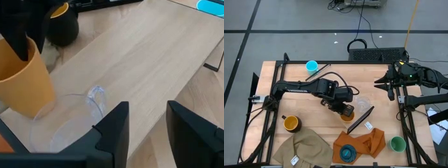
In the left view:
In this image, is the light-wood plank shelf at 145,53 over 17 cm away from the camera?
Yes.
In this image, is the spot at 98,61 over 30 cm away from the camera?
Yes.
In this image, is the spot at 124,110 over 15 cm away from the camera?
No.
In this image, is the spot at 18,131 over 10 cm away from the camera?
Yes.
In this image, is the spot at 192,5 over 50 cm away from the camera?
Yes.
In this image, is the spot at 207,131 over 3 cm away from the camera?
Yes.
